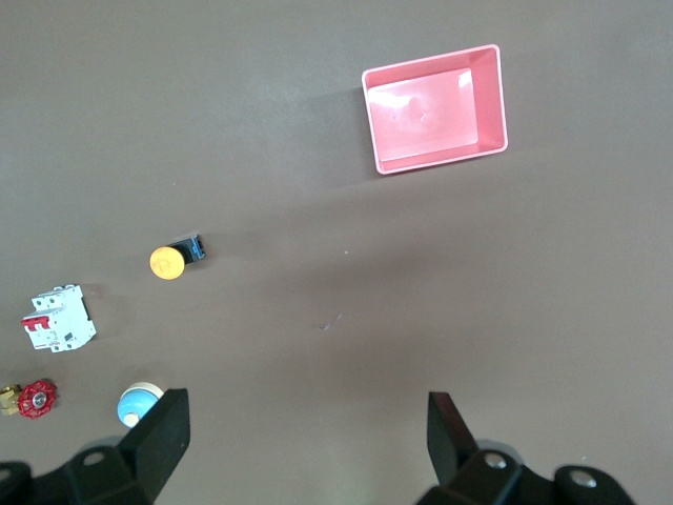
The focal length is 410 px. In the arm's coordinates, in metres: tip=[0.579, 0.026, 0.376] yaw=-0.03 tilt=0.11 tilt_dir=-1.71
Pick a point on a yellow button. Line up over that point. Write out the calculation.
Yellow button: at (166, 262)
Going straight down, the gripper lands at: (331, 233)
Gap right in the image ~ -0.188 m
Gap up in the image ~ -0.017 m
Image right, in the arm's axes = (cos(yaw), sin(yaw)) = (cos(-0.03), sin(-0.03)) = (1.000, -0.030)
Image up, in the arm's axes = (-sin(yaw), cos(yaw)) = (0.030, 1.000)
Move = gap right * image right + gap up * image up = -0.188 * (1.000, -0.030) + (-0.017) * (0.030, 1.000) = (-0.189, -0.011) m
New position = tip + move = (0.579, 0.026) + (-0.189, -0.011) = (0.390, 0.015) m
Distance to move = sqrt((-0.189)**2 + (-0.011)**2) = 0.189 m
Lined up to begin with (within 0.02 m)? 0.189 >= 0.02, so no
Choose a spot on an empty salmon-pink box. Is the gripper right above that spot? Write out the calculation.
Empty salmon-pink box: at (433, 108)
Going straight down, the gripper lands at: (331, 233)
Gap right in the image ~ 0.128 m
Gap up in the image ~ 0.154 m
Image right, in the arm's axes = (cos(yaw), sin(yaw)) = (cos(-0.03), sin(-0.03)) = (1.000, -0.030)
Image up, in the arm's axes = (-sin(yaw), cos(yaw)) = (0.030, 1.000)
Move = gap right * image right + gap up * image up = 0.128 * (1.000, -0.030) + 0.154 * (0.030, 1.000) = (0.133, 0.150) m
New position = tip + move = (0.579, 0.026) + (0.133, 0.150) = (0.712, 0.176) m
Distance to move = sqrt(0.133**2 + 0.150**2) = 0.200 m
Lined up (within 0.02 m)? 0.200 >= 0.02, so no
